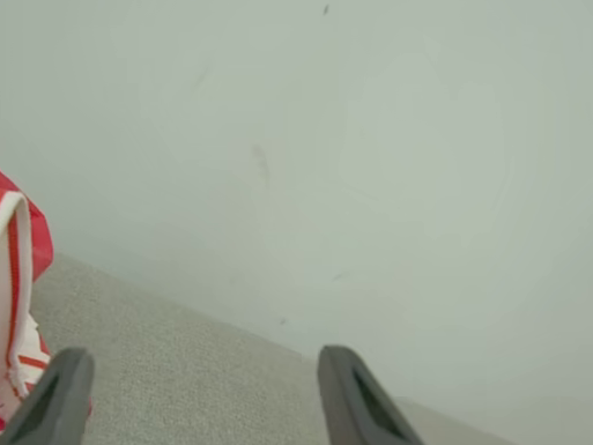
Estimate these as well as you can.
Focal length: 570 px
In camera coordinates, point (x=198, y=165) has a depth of 64.7 cm.
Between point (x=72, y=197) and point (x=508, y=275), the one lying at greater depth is point (x=508, y=275).
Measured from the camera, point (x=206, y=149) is 64.2 cm away.
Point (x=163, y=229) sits 66.6 cm from the camera.
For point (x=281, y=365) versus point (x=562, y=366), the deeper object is point (x=562, y=366).
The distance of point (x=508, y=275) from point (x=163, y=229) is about 44.3 cm.
